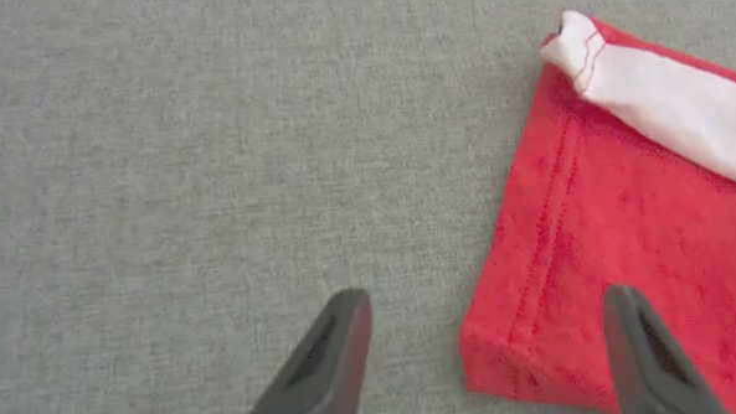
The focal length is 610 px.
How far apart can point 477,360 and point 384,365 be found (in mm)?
25

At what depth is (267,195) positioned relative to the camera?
0.628ft

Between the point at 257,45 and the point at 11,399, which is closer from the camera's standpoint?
the point at 11,399

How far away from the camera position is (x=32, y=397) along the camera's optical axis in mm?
166

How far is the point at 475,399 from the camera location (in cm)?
15.8

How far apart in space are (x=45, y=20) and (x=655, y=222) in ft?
0.720

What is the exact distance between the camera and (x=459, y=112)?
0.673ft

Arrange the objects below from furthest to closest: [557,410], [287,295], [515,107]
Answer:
[515,107]
[287,295]
[557,410]

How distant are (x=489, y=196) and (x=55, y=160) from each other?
0.133 metres

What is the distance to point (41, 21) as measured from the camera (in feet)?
0.776

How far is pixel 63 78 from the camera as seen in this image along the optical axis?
22.1 centimetres

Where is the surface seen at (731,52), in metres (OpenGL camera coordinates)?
(0.136, 0.059, -0.217)

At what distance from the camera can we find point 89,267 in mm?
183

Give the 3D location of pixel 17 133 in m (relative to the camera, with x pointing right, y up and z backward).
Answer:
(-0.108, 0.022, -0.209)

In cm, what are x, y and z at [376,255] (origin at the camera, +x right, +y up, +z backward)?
(0.2, -1.4, -17.9)

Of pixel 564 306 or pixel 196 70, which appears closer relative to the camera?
pixel 564 306

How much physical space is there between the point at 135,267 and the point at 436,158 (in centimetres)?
9.3

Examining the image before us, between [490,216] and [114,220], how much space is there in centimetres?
11.0

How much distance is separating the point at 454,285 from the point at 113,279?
0.312 feet

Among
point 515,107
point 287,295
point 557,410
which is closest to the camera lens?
point 557,410

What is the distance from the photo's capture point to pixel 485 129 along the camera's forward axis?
20.1 cm

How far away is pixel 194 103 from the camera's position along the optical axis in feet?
0.695

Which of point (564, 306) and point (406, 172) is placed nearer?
point (564, 306)
